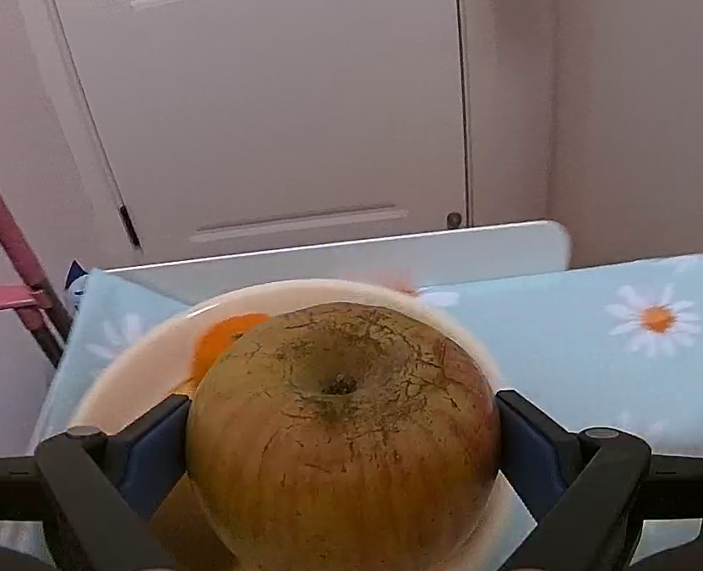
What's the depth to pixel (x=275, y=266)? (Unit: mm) Approximately 342 millimeters.
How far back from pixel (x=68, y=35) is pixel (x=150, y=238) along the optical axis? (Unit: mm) Approximately 327 millimeters.
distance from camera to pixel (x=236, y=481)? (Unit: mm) Approximately 116 millimeters.
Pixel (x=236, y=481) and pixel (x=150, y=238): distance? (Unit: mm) Approximately 1353 millimeters.
